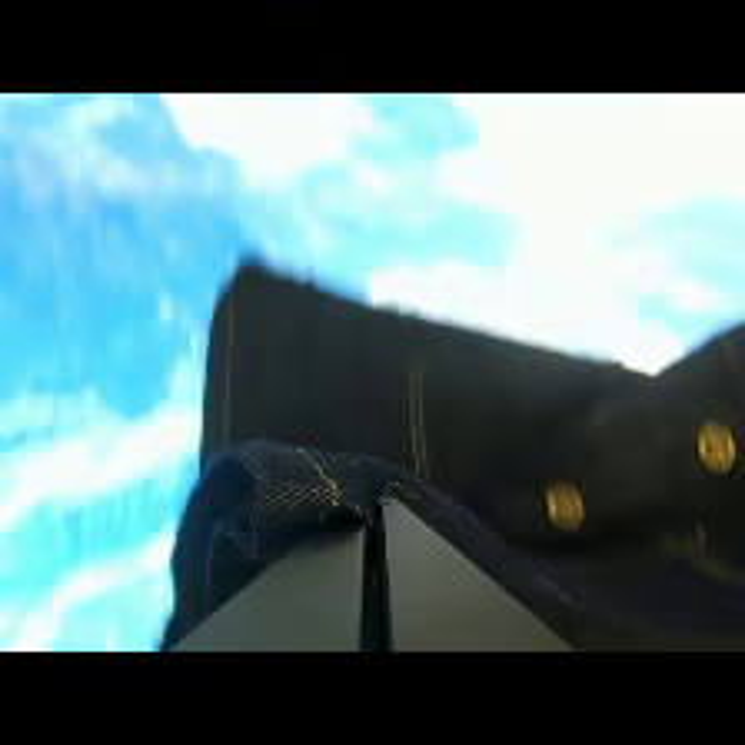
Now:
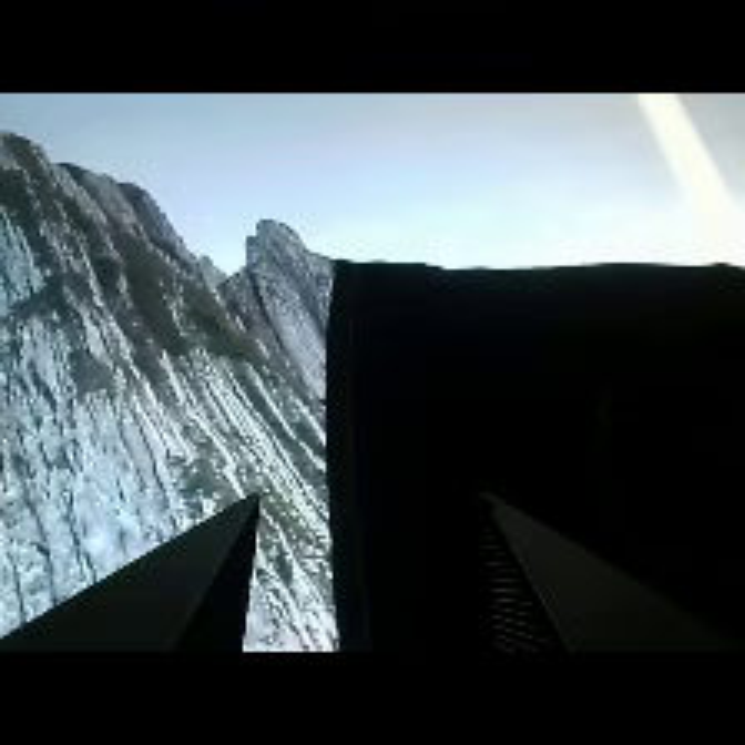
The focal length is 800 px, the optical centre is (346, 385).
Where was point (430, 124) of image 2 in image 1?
[278, 114]
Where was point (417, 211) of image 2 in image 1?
[267, 186]
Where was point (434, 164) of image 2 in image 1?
[282, 147]
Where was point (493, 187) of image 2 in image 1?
[338, 167]
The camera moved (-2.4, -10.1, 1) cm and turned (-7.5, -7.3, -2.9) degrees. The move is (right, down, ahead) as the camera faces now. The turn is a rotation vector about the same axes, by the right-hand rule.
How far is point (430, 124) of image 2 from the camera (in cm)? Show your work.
In image 1: (278, 114)
Lens distortion: small
With the camera's turn undone = (278, 114) rotated by (7.5, 7.3, 2.9) degrees = (397, -9)
Parallax in y = -9 − 124 = -133 px
Pixels from centre = -9 − 385 = -394 px
Depth = (focal length × move down − pixels from centre × move ahead) ÷ parallax = (800 × (-10.1) − (-394) × 1) ÷ (-133) = (-8080 − (-394)) ÷ (-133) = -7686 ÷ (-133) = 57.8 cm
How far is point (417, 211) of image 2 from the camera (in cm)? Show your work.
In image 1: (267, 186)
Lens distortion: small
With the camera's turn undone = (267, 186) rotated by (7.5, 7.3, 2.9) degrees = (381, 70)
Parallax in y = 70 − 211 = -141 px
Pixels from centre = 70 − 385 = -315 px
Depth = (focal length × move down − pixels from centre × move ahead) ÷ parallax = (800 × (-10.1) − (-315) × 1) ÷ (-141) = (-8080 − (-315)) ÷ (-141) = -7765 ÷ (-141) = 55.1 cm
